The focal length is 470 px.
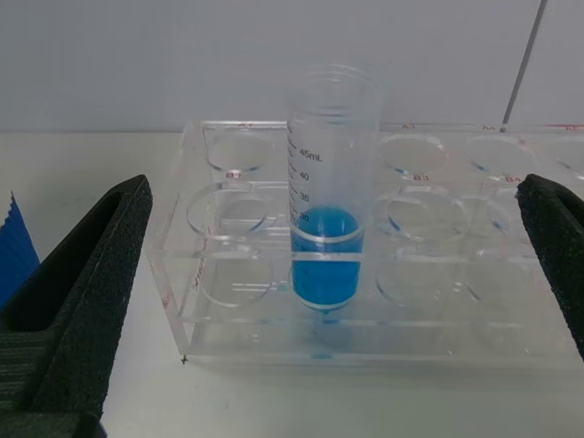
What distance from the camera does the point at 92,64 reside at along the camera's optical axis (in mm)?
306

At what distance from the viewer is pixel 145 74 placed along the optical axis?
1.014 ft

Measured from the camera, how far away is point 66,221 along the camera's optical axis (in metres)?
0.290

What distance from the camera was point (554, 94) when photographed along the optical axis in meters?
0.307

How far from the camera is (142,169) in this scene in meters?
0.322

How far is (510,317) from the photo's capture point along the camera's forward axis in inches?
8.85

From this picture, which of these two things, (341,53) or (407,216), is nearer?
(407,216)

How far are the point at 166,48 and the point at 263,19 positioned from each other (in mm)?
66

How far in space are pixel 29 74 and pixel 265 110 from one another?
0.535ft

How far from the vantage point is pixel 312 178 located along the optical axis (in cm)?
14.6

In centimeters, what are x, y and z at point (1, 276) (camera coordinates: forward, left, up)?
(18.3, 11.4, -2.2)

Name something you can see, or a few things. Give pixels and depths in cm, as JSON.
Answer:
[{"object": "blue tube", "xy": [328, 192], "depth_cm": 14.9}]

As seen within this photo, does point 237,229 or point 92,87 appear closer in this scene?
point 237,229

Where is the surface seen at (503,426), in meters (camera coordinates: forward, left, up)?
(0.194, -0.087, -0.086)

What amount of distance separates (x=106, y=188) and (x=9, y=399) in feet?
0.870

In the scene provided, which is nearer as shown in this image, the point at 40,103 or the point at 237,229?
the point at 237,229

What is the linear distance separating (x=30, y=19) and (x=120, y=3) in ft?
0.200

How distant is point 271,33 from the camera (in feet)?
0.932
